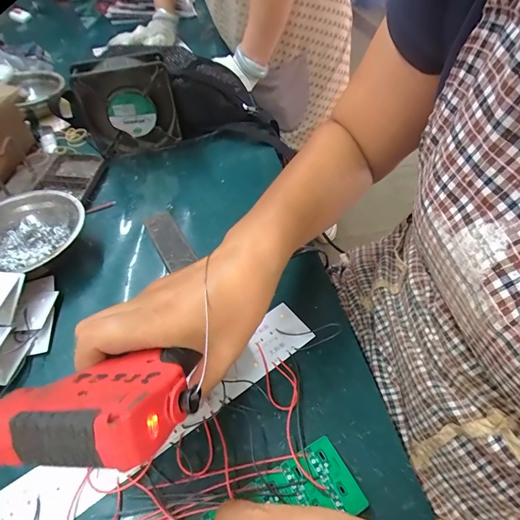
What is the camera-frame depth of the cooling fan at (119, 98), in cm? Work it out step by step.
Edges: (73, 114), (172, 92)
Physical span parallel to the image plane ≈ 13.9 cm
Apparent span = √((172 − 73)² + (114 − 92)²) = 101 px
Focal length ≈ 340 px
Distance from the camera = focal length × physical span ÷ apparent span = 340 × 13.9 ÷ 101 = 46.8 cm
